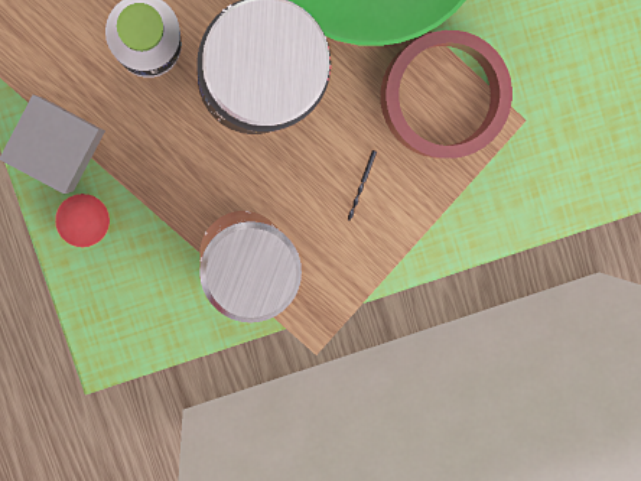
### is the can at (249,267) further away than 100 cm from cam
No

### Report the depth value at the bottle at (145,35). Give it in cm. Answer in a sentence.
Along the camera's viewing axis, the bottle at (145,35) is 62.4 cm out.

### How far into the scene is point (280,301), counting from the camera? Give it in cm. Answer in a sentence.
Measured from the camera, point (280,301) is 63.4 cm away.

